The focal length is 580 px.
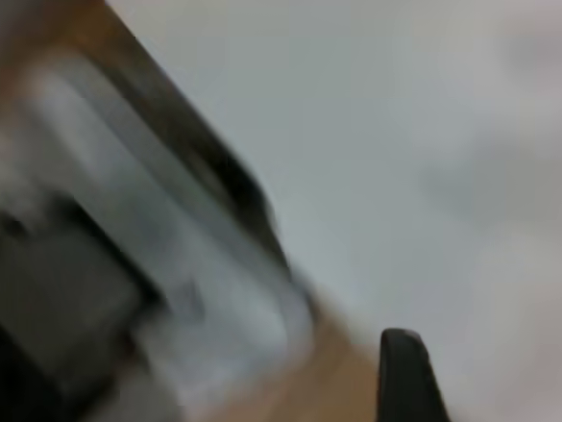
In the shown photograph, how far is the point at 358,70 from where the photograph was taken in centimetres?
32.7

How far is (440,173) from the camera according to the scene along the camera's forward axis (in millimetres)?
332

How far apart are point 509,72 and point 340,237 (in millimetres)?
134

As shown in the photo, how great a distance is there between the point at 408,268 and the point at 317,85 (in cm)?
12.4

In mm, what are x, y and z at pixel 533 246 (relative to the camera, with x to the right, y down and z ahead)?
(143, 20, 333)

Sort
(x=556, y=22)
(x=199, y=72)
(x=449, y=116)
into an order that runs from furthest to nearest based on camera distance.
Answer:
(x=199, y=72) → (x=449, y=116) → (x=556, y=22)

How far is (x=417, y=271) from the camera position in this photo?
358 millimetres

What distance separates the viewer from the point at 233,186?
372 mm

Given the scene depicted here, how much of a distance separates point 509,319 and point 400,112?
14.3 centimetres

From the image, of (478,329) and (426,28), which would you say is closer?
(426,28)

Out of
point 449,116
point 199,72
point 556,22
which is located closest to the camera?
point 556,22

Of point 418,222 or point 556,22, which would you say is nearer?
point 556,22

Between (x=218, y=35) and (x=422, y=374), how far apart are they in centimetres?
28.3

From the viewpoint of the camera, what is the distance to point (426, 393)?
3.74 inches

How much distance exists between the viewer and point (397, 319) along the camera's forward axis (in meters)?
0.38

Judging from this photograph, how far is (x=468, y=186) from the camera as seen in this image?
33.0 centimetres

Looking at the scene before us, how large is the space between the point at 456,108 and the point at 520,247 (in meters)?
0.09

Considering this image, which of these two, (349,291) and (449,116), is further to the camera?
(349,291)

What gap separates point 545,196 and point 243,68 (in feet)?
0.61

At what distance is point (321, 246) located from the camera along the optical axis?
1.212ft

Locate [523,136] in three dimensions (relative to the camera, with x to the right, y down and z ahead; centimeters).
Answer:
(12.9, -4.0, 31.3)

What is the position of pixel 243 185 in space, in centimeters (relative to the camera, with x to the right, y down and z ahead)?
(-2.4, -1.6, 37.0)

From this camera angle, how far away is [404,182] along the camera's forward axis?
0.34 m
